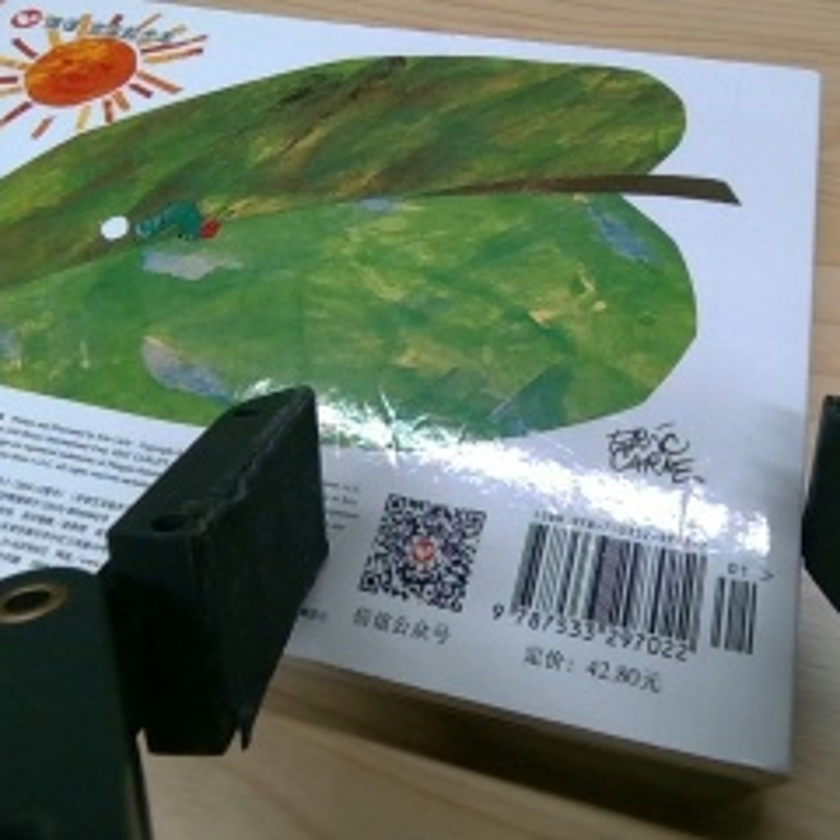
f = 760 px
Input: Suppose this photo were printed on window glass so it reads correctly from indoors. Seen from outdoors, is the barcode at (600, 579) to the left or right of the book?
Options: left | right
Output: left
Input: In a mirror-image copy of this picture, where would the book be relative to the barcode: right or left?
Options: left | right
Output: right
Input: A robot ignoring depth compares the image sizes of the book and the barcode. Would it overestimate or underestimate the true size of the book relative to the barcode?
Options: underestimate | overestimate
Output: underestimate
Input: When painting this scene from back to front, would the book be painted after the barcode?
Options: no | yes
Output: no
